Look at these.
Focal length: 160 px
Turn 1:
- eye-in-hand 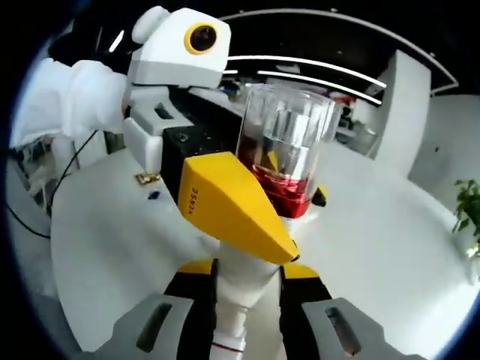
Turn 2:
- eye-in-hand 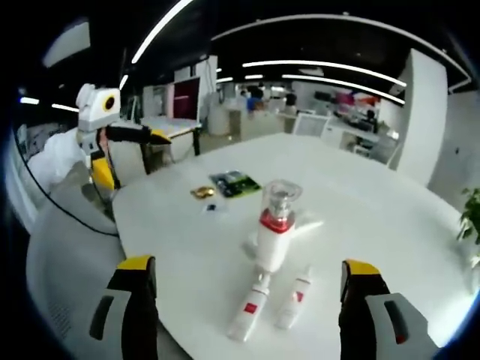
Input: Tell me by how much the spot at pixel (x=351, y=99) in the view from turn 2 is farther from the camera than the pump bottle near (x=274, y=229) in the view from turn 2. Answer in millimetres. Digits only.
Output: 3048
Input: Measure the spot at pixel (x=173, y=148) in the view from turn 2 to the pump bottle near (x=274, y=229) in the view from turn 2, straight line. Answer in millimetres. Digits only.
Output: 1960
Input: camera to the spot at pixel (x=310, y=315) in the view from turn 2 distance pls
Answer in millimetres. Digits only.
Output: 174
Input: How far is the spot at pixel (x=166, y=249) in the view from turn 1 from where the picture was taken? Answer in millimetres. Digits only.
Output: 164
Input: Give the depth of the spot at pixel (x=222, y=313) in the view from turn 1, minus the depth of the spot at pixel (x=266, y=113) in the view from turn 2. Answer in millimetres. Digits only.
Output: -2533
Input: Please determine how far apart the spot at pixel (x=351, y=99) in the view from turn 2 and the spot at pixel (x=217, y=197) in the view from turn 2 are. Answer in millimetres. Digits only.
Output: 4698
